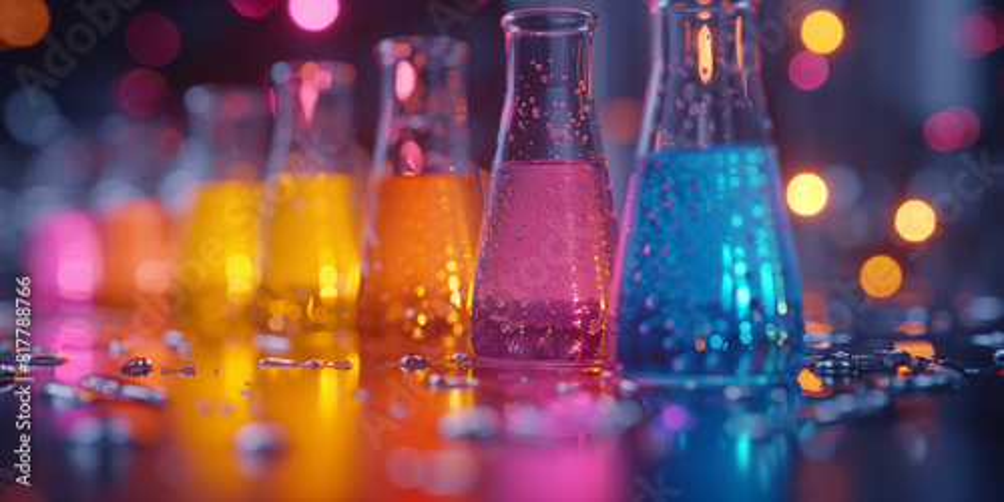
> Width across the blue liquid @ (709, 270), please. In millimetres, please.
Somewhere near 64 millimetres.
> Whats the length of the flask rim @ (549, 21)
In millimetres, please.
37 millimetres end to end.
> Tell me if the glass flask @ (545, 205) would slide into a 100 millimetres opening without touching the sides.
Yes
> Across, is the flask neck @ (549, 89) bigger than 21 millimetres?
Yes
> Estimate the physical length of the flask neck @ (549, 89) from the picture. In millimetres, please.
Somewhere around 59 millimetres.
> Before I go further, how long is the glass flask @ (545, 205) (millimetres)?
136 millimetres.
